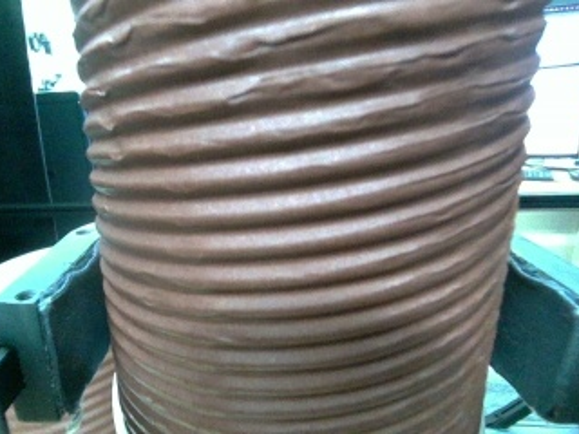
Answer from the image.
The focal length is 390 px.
camera-to-pixel (9, 109) distance: 1.074 m
distance pixel (51, 221) to pixel (563, 42): 1.996 m
spatial distance pixel (558, 80) to pixel (9, 109): 1.970 m
pixel (563, 42) camera range: 1.635 m
viewer distance to pixel (28, 123): 1.093 m
